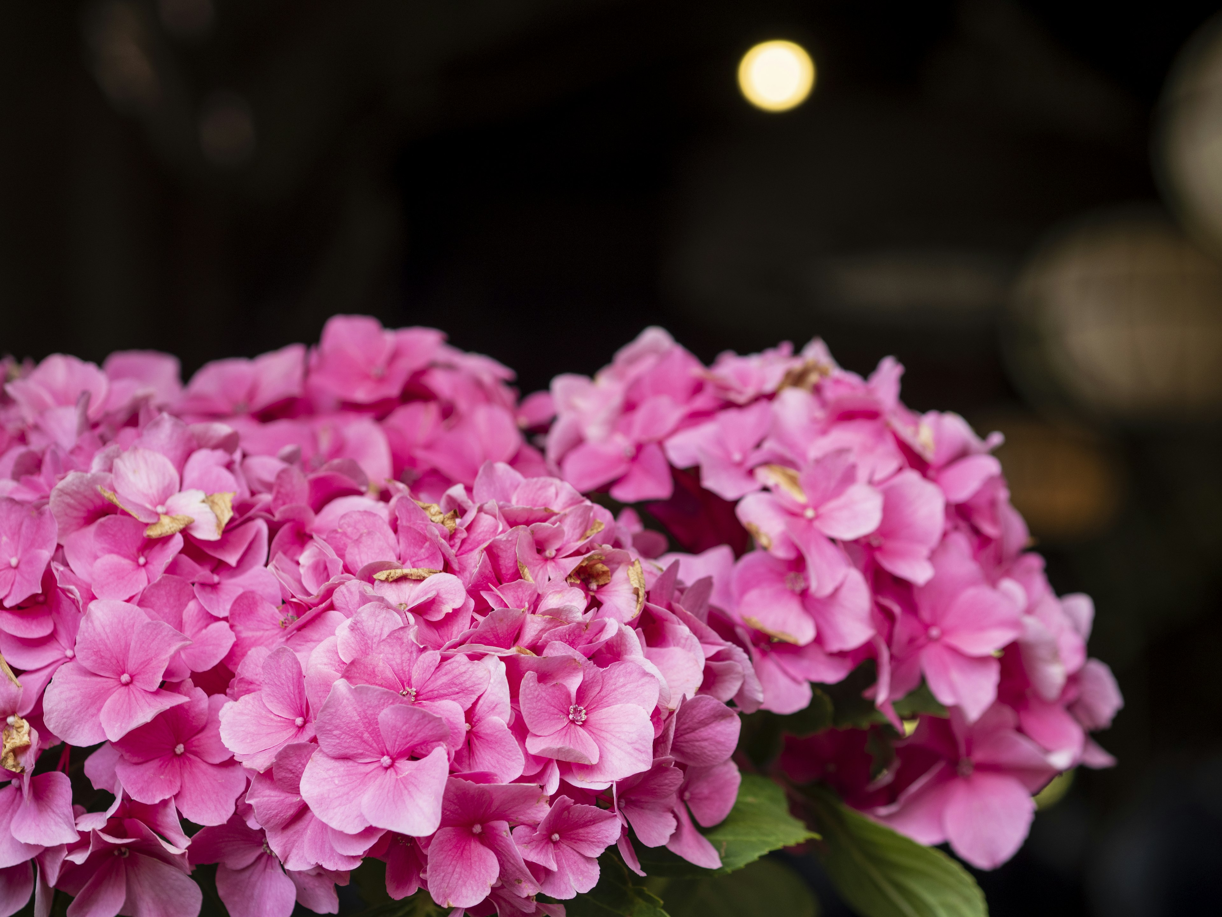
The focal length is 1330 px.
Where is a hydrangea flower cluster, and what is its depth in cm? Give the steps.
Location: (854, 572)
Endpoints: (629, 347), (1055, 773)
Apparent size = sqrt((1055 - 629)**2 + (773 - 347)**2) = 602 px
True size ~ 18.8 cm
Depth = focal length * true size / apparent size = 1330 * 18.8 / 602 = 41.5 cm
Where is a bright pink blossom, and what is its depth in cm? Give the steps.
Location: (376, 763)
Endpoints: (337, 681), (413, 835)
Apparent size = sqrt((413 - 337)**2 + (835 - 681)**2) = 172 px
True size ~ 4.0 cm
Depth = focal length * true size / apparent size = 1330 * 4.0 / 172 = 30.9 cm
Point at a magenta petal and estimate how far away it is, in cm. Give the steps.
Location: (987, 818)
Endpoints: (973, 864), (1002, 774)
Apparent size = sqrt((1002 - 973)**2 + (864 - 774)**2) = 95 px
True size ~ 2.9 cm
Depth = focal length * true size / apparent size = 1330 * 2.9 / 95 = 40.6 cm
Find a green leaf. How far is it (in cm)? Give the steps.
Location: (737, 833)
Endpoints: (647, 874), (788, 810)
Apparent size = sqrt((788 - 647)**2 + (874 - 810)**2) = 155 px
True size ~ 4.3 cm
Depth = focal length * true size / apparent size = 1330 * 4.3 / 155 = 36.9 cm
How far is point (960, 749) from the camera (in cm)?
41.5
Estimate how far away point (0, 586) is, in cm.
34.6
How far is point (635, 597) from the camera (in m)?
0.338
